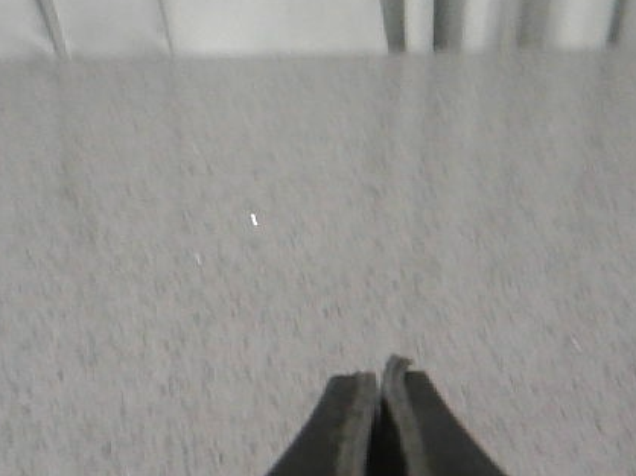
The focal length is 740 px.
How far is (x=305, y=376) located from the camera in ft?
1.14

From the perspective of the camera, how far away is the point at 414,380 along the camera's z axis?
11.5 centimetres

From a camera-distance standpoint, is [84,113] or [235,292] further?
[84,113]

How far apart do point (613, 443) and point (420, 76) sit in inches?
16.00

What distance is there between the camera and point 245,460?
0.31m

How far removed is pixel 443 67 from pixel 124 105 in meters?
0.27

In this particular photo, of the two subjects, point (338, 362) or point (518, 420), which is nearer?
point (518, 420)

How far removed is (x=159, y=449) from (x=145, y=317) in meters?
0.09

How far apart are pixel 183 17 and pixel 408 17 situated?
0.20 m

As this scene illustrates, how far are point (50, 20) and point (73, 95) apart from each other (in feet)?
0.30

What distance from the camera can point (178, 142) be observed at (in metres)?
0.55

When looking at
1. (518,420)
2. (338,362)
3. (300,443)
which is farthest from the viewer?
(338,362)

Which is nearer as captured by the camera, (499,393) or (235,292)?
(499,393)

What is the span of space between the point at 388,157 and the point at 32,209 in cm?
23.2

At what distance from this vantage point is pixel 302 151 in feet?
1.75

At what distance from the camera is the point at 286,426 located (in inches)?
12.62

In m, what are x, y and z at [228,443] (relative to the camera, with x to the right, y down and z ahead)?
(-0.037, 0.085, 0.314)

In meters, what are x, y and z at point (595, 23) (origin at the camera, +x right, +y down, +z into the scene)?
(0.266, -0.206, 0.703)

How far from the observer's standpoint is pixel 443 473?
0.278 feet

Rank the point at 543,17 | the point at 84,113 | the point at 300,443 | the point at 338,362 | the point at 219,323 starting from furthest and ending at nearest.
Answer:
1. the point at 543,17
2. the point at 84,113
3. the point at 219,323
4. the point at 338,362
5. the point at 300,443

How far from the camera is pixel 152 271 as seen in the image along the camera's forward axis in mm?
417

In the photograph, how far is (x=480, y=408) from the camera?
0.33 m

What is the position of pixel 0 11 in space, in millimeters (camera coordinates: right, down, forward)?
(-261, -187, 648)
